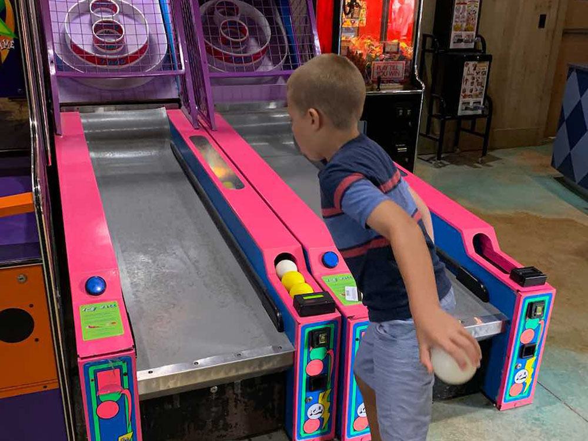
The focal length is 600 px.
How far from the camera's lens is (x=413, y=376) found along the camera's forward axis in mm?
1401

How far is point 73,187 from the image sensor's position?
2553mm

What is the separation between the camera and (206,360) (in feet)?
6.32

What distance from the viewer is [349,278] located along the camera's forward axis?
221 cm

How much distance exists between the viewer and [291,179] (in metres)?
3.36

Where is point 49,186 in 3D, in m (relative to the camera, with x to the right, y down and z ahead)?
(-1.21, -0.17, 2.95)

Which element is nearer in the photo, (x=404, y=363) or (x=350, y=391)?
(x=404, y=363)

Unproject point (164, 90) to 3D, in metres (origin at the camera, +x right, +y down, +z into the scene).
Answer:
(-0.84, -0.85, 3.88)

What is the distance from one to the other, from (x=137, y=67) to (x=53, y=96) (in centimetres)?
69

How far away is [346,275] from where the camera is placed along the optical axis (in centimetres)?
222

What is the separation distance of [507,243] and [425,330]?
3.16 meters

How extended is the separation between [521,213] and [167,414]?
345 cm

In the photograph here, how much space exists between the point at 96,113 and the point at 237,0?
123 centimetres

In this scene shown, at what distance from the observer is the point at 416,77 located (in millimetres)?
4418

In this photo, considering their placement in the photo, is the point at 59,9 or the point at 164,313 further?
the point at 59,9

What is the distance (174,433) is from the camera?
2.02 m

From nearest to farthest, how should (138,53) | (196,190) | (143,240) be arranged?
(143,240) < (196,190) < (138,53)

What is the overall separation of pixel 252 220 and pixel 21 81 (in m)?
1.12

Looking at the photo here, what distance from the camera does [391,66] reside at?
4.37 meters

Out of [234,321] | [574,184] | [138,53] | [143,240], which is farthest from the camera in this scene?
[574,184]

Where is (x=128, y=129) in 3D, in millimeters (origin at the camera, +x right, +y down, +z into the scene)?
(-1008, -557, 3631)

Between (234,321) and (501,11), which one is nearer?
(234,321)

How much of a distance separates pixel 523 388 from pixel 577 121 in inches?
128
